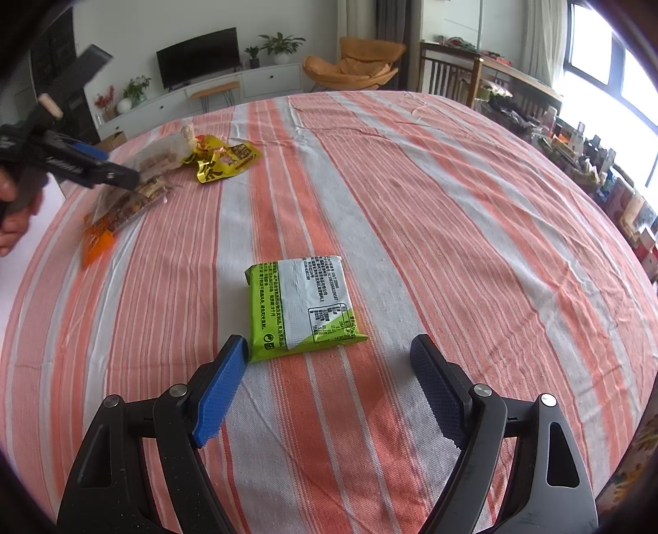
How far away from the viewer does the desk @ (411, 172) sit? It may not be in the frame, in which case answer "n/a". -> About 22.3 centimeters.
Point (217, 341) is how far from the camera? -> About 12.5 centimeters.
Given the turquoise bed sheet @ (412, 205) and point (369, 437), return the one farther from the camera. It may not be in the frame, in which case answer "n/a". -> n/a
